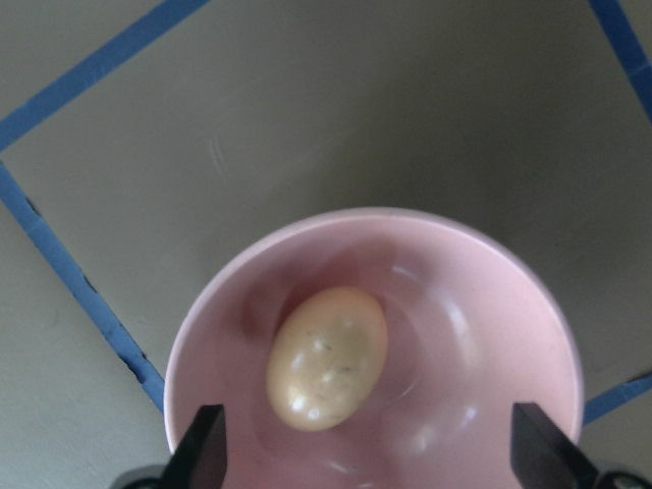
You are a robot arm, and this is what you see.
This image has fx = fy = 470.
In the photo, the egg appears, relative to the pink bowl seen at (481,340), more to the left.
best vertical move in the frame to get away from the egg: down
